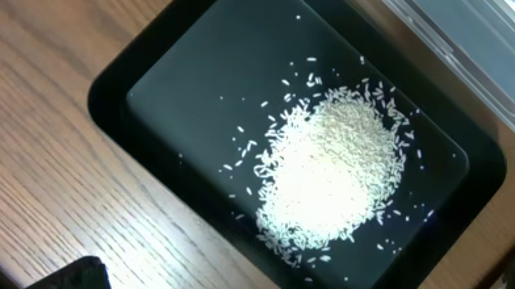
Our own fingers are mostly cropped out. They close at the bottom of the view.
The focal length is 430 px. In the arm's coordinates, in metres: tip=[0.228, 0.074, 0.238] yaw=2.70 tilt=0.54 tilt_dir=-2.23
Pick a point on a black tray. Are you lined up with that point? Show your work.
Black tray: pixel (259, 16)
Spot straight below the gripper: (262, 188)
Error right in the picture ≈ -0.005 m
Error up in the picture ≈ 0.140 m
Picture right, in the arm's axes = (cos(yaw), sin(yaw)) = (cos(2.70), sin(2.70)) = (-0.904, 0.427)
Picture up, in the arm's axes = (-sin(yaw), cos(yaw)) = (-0.427, -0.904)
Move = error right × picture right + error up × picture up = -0.005 × (-0.904, 0.427) + 0.140 × (-0.427, -0.904) = (-0.055, -0.129) m
Target = tip + move = (0.228, 0.074) + (-0.055, -0.129) = (0.173, -0.055) m
Distance to move = √((-0.055)² + (-0.129)²) = 0.140 m
Lined up (within 0.02 m)? 0.140 ≥ 0.02, so no
